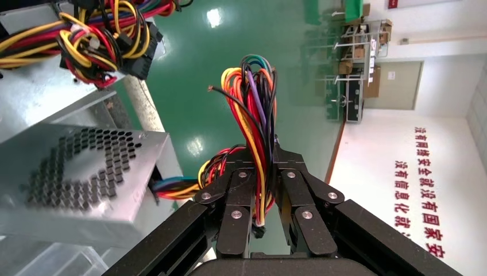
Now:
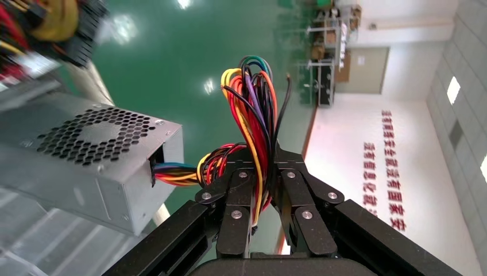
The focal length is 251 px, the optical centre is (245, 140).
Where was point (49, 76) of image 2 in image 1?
[108, 86]
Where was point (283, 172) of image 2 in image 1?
on the gripper
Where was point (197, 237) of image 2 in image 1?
on the gripper
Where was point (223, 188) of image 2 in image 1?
on the gripper
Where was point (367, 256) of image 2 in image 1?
on the gripper
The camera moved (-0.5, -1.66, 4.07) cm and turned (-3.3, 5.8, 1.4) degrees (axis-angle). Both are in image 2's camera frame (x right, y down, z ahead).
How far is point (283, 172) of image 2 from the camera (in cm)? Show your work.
Match in image 1: it moves with the camera, so can't triangulate
Depth ≈ 11.9 cm
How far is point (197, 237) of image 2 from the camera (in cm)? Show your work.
Match in image 1: it moves with the camera, so can't triangulate
Depth ≈ 9.4 cm
